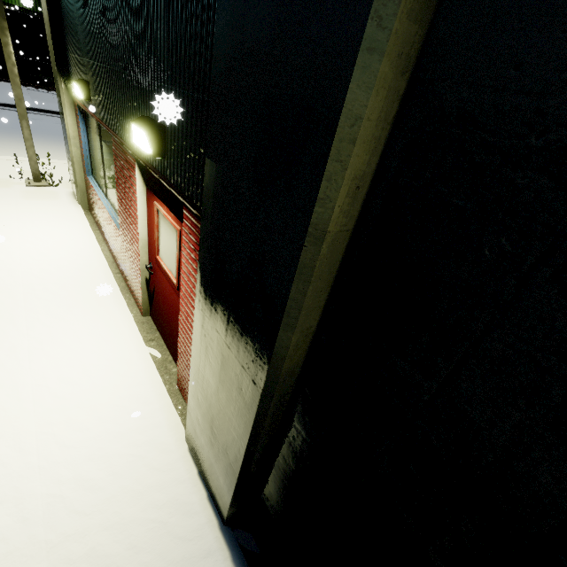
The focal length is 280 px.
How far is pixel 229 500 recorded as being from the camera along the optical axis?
91.7 inches

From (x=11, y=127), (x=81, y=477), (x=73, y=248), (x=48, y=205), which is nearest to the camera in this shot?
(x=81, y=477)

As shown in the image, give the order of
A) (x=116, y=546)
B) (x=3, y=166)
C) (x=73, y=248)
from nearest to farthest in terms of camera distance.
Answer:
(x=116, y=546), (x=73, y=248), (x=3, y=166)

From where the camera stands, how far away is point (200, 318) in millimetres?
2096

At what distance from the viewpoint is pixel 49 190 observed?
764 cm

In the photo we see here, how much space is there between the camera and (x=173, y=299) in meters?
3.60

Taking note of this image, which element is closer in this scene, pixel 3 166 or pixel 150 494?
pixel 150 494

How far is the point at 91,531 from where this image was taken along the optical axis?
2.35 metres

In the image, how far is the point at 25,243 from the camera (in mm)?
5445

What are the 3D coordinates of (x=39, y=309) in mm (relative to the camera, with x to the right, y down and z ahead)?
(-3575, 383, 4152)

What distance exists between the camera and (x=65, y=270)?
5027 mm

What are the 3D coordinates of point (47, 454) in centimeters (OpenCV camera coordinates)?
(-226, 163, 271)

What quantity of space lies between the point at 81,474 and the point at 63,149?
1405 centimetres

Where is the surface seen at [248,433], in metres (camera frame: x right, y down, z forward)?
(-0.22, 0.96, 1.81)

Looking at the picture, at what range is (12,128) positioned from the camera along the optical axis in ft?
42.7

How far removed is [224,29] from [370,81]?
2.81 ft

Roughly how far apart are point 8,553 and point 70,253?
15.4ft

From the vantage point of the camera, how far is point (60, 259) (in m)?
5.28

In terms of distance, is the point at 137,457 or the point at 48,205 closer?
the point at 137,457

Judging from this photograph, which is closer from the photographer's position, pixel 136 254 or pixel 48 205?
pixel 136 254

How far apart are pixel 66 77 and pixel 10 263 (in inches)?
164

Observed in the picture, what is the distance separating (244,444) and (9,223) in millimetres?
7142

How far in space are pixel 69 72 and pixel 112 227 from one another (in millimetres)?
3708
